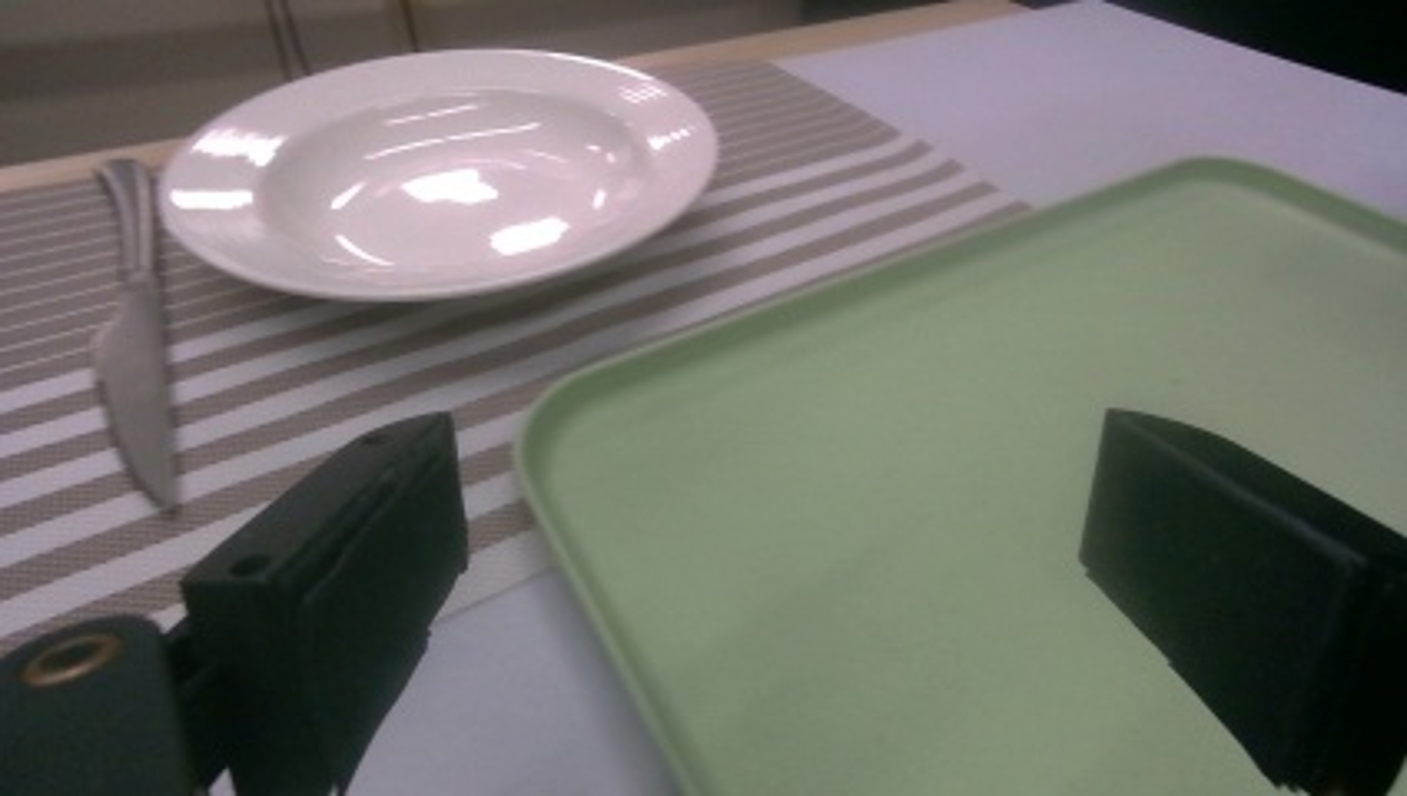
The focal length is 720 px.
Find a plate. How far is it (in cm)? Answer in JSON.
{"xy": [436, 174], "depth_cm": 32.9}
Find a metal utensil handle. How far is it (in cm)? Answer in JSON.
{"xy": [124, 174], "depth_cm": 32.3}
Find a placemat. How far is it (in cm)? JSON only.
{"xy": [834, 190], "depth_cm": 33.9}
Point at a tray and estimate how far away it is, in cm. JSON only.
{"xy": [804, 475], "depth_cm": 21.3}
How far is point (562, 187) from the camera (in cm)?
32.0
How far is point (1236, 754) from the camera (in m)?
0.162
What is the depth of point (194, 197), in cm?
26.0
